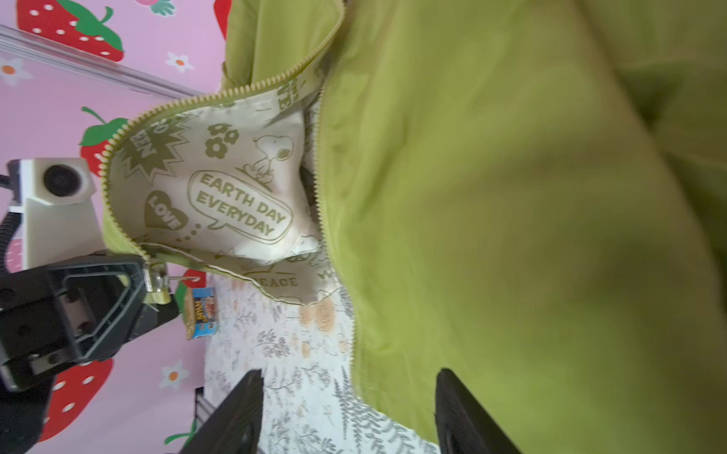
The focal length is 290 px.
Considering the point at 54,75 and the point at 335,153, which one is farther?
the point at 54,75

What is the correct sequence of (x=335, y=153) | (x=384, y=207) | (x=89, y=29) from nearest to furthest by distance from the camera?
(x=384, y=207)
(x=335, y=153)
(x=89, y=29)

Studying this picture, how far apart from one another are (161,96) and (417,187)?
87.3cm

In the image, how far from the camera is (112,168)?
0.162 meters

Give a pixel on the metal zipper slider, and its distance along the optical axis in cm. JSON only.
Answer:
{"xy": [156, 287], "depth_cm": 16.7}

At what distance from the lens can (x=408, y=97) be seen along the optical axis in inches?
6.44

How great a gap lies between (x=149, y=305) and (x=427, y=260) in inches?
8.08

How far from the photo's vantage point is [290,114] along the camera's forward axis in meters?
0.225

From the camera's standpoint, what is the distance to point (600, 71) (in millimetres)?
120

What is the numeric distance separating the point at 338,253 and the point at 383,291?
0.044m

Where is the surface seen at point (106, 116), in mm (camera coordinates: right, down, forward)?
(-622, -252, 659)

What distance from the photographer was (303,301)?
26.6 cm

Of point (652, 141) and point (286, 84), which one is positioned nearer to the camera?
point (652, 141)

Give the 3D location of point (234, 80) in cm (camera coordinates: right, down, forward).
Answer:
(-13.8, -14.6, 29.7)

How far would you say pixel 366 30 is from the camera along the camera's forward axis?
0.670ft

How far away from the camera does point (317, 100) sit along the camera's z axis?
24.2cm

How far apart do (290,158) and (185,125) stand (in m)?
0.078

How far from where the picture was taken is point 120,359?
60.0cm

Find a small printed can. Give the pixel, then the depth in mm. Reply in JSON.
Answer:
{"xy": [201, 313], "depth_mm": 578}
